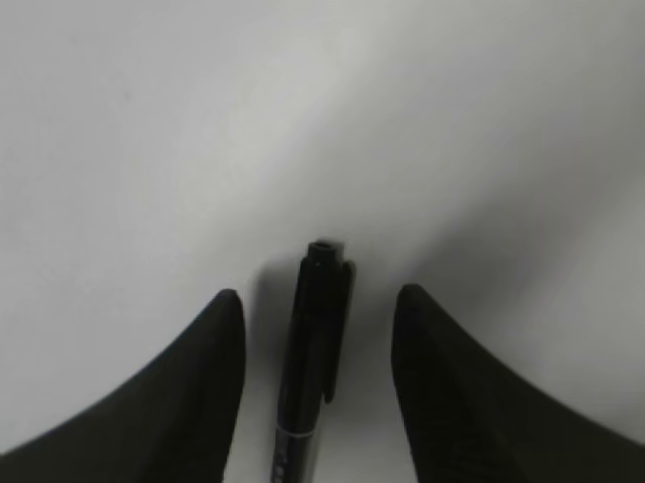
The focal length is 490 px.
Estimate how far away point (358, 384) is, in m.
0.139
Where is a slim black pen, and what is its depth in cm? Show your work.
Position in the image: (311, 353)
Edges: (284, 359), (337, 368)
Size in pixels = √((337 - 284)² + (368 - 359)²) = 54 px
True size ≈ 1.5 cm
Depth = focal length × true size / size in pixels = 490 × 1.5 / 54 = 13.6 cm
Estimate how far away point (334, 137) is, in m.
0.128
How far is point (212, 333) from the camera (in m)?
0.094
